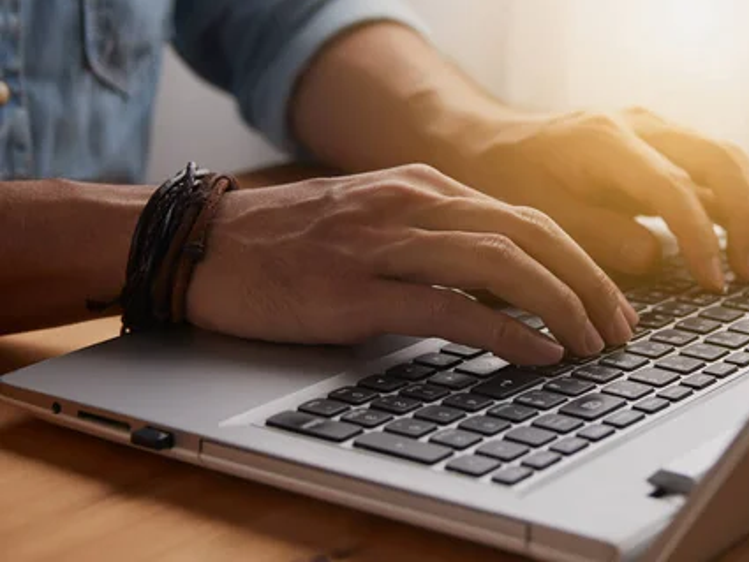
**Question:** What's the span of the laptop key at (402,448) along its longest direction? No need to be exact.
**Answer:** about 33 mm

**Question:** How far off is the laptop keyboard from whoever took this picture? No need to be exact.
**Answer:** about 777 mm

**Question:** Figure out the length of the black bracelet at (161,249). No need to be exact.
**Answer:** about 77 mm

